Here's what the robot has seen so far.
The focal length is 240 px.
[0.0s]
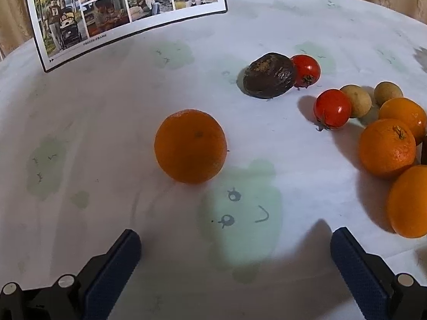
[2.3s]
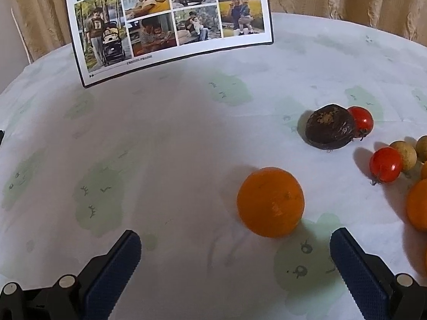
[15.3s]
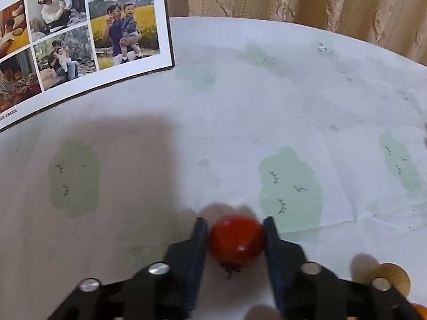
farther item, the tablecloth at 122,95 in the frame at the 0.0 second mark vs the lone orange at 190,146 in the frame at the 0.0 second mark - the tablecloth
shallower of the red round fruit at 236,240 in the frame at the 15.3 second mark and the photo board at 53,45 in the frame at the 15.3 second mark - the red round fruit
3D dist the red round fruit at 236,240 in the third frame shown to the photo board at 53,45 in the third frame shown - 24.3 centimeters
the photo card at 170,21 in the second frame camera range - 27.5 centimeters
